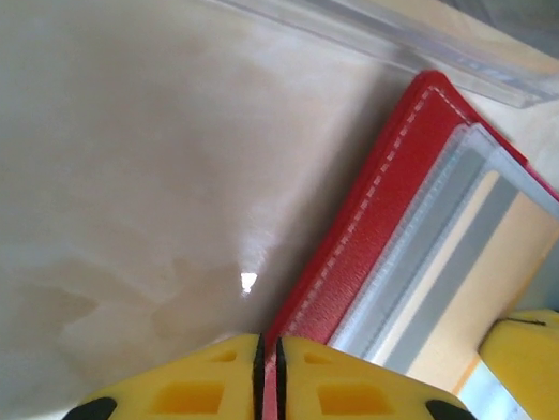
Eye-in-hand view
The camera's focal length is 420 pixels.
1. Which is the more distant of the holder seen at (x=361, y=231) and the spot at pixel (x=405, y=387)?
The holder seen at (x=361, y=231)
2. Depth to the spot at pixel (x=81, y=317), please. (Unit: mm)
80mm
3. Not the pixel distance, the real one: how far is the holder seen at (x=361, y=231) from the spot at pixel (x=322, y=306) in mm?
20mm
4. i need the depth for the spot at pixel (x=322, y=306)
(Unit: mm)
99mm
